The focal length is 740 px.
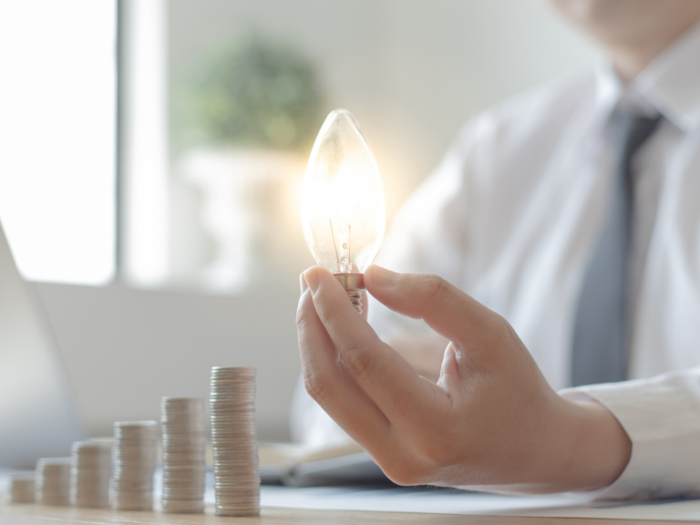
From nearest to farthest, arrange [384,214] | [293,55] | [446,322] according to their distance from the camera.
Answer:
1. [446,322]
2. [384,214]
3. [293,55]

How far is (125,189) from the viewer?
270 cm

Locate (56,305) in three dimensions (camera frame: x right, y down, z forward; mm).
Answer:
(-879, 129, 2175)

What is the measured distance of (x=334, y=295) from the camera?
15.5 inches

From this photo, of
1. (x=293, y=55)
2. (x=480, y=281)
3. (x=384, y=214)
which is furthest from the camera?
(x=293, y=55)

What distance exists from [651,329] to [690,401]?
1.85 ft

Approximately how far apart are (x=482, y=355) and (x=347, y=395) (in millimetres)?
76

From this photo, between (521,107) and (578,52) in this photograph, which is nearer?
(521,107)

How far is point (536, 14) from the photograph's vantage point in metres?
2.89

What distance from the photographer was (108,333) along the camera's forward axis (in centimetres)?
229

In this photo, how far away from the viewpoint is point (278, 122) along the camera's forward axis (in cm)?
262

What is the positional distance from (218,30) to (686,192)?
2117 mm

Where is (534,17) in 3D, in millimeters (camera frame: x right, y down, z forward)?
(706, -939, 2887)

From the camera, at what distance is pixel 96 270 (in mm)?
2608

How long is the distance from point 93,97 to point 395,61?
1392mm

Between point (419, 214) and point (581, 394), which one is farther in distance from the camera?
point (419, 214)

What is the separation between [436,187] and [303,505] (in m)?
1.09

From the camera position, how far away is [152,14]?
270 centimetres

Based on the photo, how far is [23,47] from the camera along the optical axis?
2449 mm

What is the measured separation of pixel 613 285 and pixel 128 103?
2118 millimetres

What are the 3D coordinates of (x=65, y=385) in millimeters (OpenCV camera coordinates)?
(-299, 129, 765)

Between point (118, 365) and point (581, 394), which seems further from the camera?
point (118, 365)

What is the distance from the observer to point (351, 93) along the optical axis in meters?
3.27
